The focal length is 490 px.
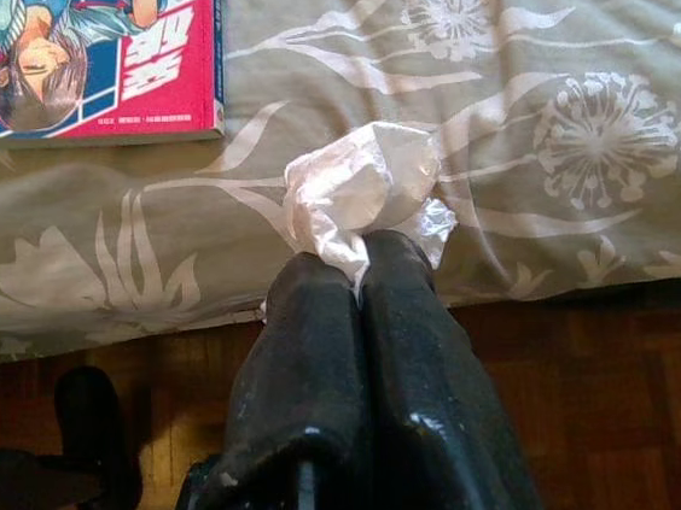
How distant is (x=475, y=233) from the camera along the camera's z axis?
0.304 metres

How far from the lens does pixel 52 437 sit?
65.7 centimetres

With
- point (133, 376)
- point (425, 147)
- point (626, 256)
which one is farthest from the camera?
point (133, 376)

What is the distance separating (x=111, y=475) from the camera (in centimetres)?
59.7

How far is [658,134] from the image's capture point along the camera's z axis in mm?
294

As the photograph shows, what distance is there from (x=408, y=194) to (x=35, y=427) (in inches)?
29.56

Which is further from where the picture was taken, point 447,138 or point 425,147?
point 447,138

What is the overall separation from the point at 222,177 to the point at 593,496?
0.709 meters

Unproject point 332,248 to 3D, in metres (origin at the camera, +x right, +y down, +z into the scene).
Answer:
(-0.001, -0.001, 0.081)

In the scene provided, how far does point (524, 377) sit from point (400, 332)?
0.718 m

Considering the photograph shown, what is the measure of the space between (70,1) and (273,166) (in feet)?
0.488

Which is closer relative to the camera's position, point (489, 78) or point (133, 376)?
point (489, 78)

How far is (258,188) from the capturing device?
28.0cm

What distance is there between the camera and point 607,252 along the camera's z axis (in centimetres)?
32.2

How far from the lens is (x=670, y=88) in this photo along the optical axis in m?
0.293

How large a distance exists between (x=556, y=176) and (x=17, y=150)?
0.313 meters

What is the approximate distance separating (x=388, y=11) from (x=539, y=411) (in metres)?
0.613

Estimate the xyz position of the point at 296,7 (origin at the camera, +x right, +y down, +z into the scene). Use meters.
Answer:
(-0.027, -0.151, 0.288)

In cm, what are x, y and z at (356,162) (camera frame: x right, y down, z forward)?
(0.3, -1.7, 9.1)

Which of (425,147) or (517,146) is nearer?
(425,147)

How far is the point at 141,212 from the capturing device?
276 mm

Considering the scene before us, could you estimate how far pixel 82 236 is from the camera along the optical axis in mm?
276

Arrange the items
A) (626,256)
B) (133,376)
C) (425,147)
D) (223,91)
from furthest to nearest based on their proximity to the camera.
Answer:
1. (133,376)
2. (626,256)
3. (223,91)
4. (425,147)
